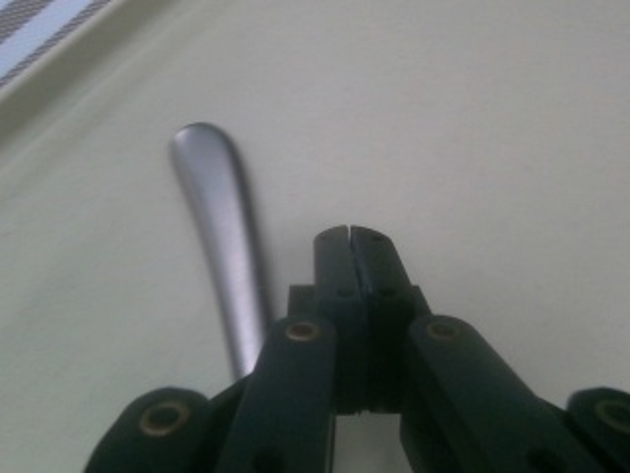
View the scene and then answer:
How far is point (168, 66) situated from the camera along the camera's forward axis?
0.134 m

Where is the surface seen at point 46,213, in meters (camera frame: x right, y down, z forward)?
(-0.074, -0.006, 0.115)

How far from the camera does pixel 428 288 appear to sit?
11.7 centimetres

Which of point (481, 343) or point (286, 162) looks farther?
point (286, 162)

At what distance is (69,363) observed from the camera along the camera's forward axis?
0.338ft

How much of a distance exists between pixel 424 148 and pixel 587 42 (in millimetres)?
80

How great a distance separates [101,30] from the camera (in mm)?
127

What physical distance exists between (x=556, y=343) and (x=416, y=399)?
0.220 feet

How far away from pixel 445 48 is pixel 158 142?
0.102 metres

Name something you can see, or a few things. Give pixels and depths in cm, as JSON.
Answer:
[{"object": "tray", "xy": [528, 148], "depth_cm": 13.7}, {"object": "silver utensil handle", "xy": [219, 231], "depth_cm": 11.7}]

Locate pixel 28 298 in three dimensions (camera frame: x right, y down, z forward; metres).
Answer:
(-0.074, 0.016, 0.107)

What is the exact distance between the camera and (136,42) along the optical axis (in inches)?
5.26

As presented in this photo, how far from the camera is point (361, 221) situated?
12.2 centimetres

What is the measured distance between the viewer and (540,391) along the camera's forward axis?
110 mm

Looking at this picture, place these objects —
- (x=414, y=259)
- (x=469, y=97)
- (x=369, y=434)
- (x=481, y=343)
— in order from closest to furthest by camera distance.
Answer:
(x=481, y=343) < (x=369, y=434) < (x=414, y=259) < (x=469, y=97)

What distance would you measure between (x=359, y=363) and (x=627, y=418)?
0.038 meters

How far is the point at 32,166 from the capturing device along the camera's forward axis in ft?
0.389
